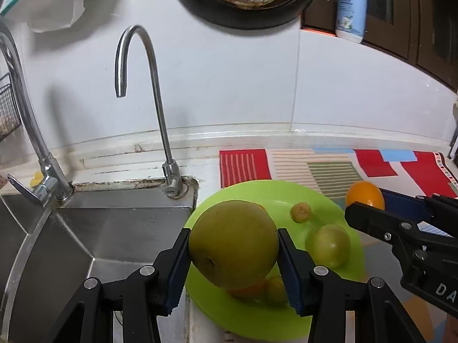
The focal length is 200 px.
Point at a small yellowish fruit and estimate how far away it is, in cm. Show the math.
Pixel: (300, 212)
Endpoints: (291, 217), (311, 208)
Size in the image = sqrt((311 - 291)^2 + (217 - 208)^2) = 22 px
Real size ≈ 2.9 cm
Distance from the camera = focal length * real size / size in the image = 200 * 2.9 / 22 = 26.4 cm
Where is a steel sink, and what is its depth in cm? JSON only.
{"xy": [73, 237], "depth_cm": 35.3}
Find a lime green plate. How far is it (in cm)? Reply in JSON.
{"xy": [268, 194], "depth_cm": 28.9}
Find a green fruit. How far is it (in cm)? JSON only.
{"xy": [330, 245], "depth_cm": 18.5}
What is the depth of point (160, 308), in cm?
6.3
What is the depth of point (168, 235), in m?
0.359
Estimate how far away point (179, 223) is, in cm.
33.8
